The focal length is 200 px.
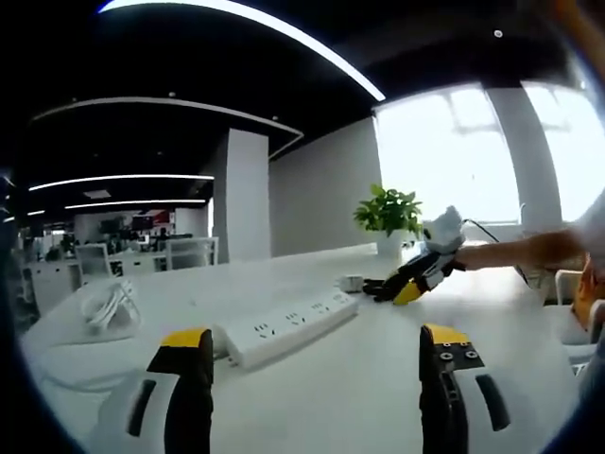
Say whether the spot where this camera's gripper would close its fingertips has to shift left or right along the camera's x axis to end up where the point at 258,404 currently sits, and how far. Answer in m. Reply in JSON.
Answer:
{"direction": "left", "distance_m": 0.040}

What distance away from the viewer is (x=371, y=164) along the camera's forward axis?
7.920ft

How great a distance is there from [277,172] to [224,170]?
1.259 meters

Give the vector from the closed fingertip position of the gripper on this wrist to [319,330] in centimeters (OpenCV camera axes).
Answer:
(1.2, 6.5, 10.8)

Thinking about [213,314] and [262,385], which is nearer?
[262,385]

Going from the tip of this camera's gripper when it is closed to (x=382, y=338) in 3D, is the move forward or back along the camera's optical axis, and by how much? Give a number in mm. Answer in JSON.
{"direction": "forward", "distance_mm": 88}

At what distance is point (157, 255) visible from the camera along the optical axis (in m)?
1.602

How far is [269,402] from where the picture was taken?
11.8 cm

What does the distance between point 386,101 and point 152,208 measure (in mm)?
5230

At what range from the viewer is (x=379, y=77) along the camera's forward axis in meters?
1.739

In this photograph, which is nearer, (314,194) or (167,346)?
(167,346)

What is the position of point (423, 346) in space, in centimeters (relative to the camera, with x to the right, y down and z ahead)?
(6.1, 5.9, 8.5)

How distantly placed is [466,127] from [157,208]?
6.014 metres

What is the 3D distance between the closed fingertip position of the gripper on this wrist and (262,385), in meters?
0.091

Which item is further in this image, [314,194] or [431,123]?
[314,194]

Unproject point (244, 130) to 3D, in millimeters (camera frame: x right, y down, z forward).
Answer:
(-1067, -1711, 2700)

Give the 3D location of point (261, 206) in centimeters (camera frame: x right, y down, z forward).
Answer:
(-73.4, -46.1, 282.0)

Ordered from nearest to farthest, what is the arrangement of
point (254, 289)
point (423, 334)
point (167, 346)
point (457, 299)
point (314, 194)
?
point (167, 346) → point (423, 334) → point (457, 299) → point (254, 289) → point (314, 194)

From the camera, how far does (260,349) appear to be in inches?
6.81

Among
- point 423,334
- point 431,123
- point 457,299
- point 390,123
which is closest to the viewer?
point 423,334

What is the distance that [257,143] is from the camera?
8.992 feet

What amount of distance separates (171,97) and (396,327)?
2.996 metres

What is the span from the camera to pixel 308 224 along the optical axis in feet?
10.216

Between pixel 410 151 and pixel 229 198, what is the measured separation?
2.420 metres

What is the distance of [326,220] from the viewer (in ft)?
9.472

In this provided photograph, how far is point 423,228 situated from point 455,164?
2119 mm

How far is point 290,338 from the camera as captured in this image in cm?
20.0
